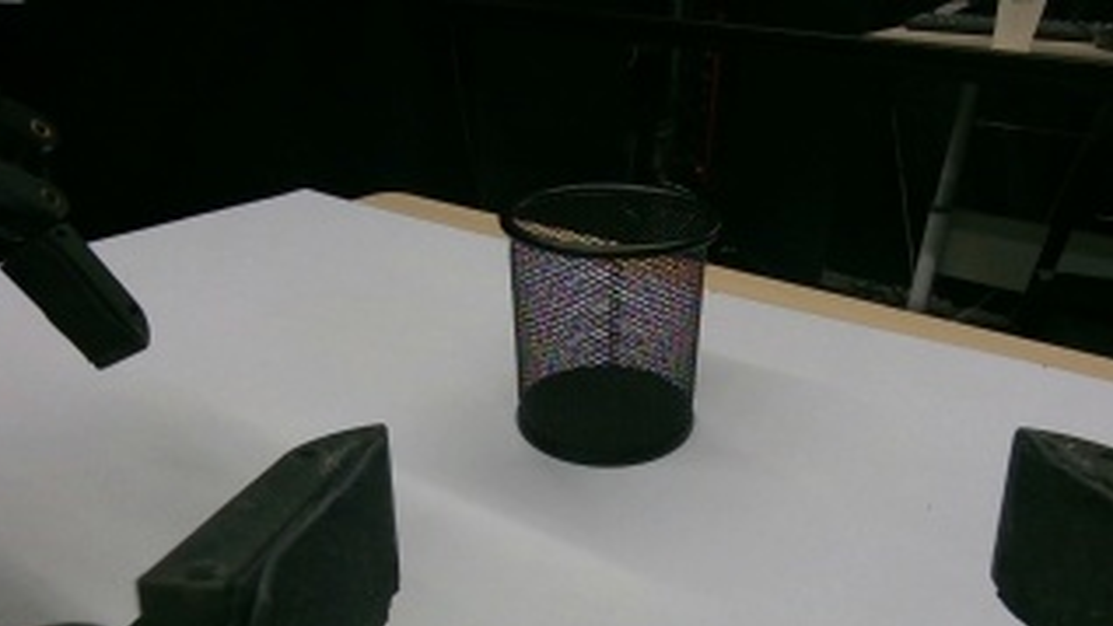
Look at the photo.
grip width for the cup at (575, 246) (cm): 7.5
